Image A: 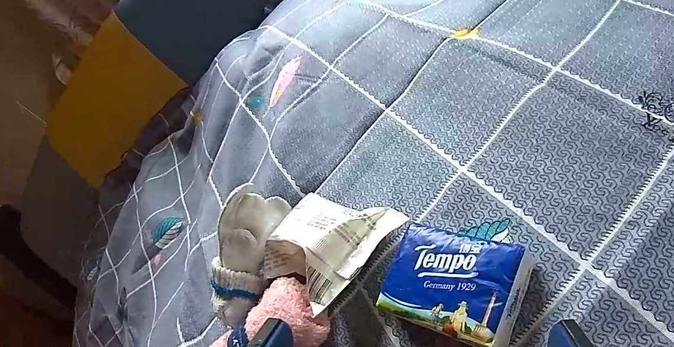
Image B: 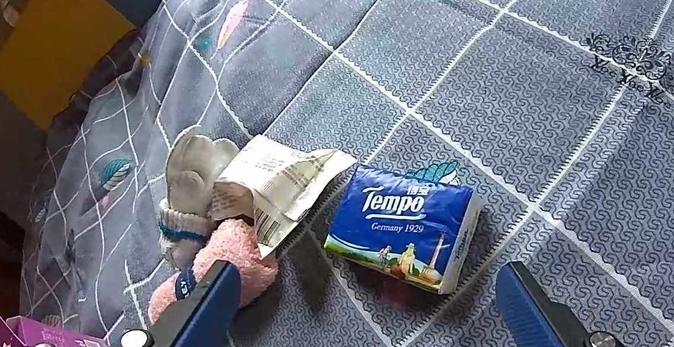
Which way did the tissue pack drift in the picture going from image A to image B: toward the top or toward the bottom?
Toward the top.
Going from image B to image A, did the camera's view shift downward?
No.
